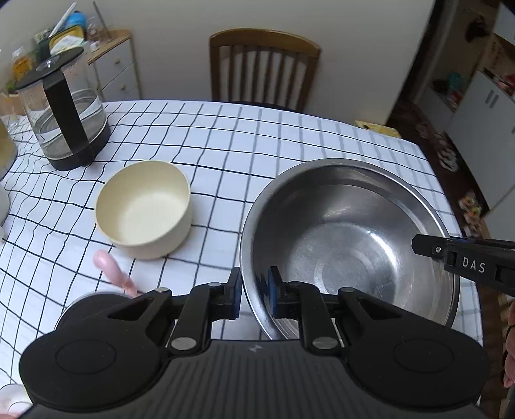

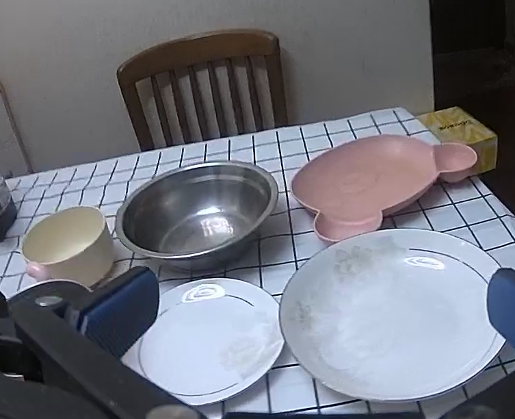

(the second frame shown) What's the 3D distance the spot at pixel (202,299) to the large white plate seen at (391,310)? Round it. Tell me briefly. Approximately 0.19 meters.
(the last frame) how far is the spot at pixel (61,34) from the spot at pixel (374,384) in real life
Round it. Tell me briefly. Estimated: 1.29 meters.
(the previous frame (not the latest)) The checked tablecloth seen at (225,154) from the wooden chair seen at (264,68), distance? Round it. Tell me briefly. About 0.79 meters.
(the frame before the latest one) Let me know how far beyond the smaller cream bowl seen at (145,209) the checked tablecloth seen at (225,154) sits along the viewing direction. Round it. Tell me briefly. by 0.07 meters
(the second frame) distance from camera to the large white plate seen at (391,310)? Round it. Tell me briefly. It's about 0.45 meters away.
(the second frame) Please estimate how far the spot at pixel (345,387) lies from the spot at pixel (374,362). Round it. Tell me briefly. ~0.04 meters
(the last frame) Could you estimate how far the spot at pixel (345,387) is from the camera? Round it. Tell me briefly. I'd estimate 0.38 meters.
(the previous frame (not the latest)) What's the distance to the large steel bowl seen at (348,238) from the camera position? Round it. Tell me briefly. Estimated at 0.21 meters.
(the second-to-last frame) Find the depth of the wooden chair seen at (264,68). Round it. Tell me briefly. The wooden chair seen at (264,68) sits about 0.91 meters away.
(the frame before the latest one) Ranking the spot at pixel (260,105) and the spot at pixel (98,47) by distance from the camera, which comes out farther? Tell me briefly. The spot at pixel (260,105), I'd say.
